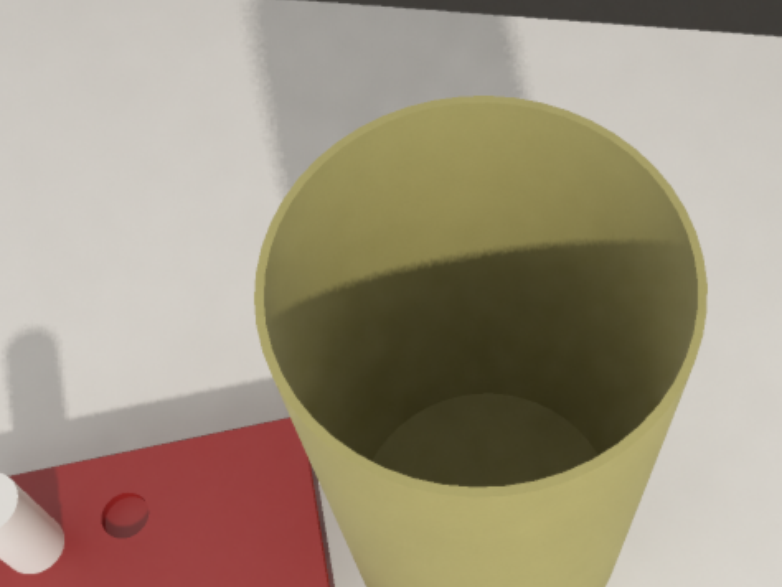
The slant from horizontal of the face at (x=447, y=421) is 0°.
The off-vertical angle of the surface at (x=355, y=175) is 1°.
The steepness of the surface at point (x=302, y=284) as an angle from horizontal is 89°.
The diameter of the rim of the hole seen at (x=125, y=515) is 0.012 m.
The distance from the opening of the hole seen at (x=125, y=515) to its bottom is 0.004 m.
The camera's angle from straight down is 28°.
